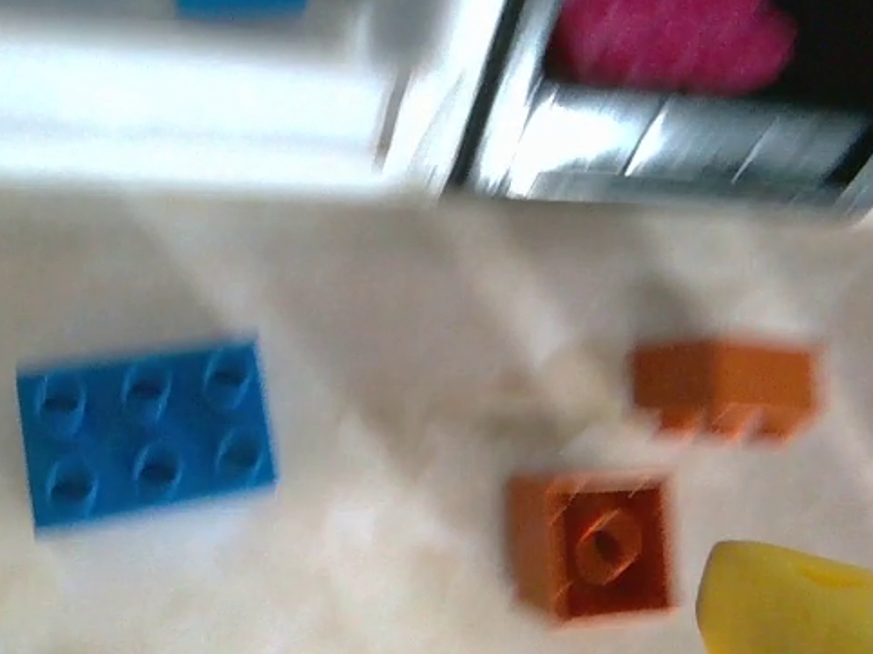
Going by the picture, should the shorter blue lego at (165, 428) be shifted right or left to make it less off-centre? Format: JSON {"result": "right"}
The arm sets a ruler down so it separates the shorter blue lego at (165, 428) from the orange lego at (734, 390). Which side of the ruler is the shorter blue lego at (165, 428) on in the image, right or left? Format: JSON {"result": "left"}
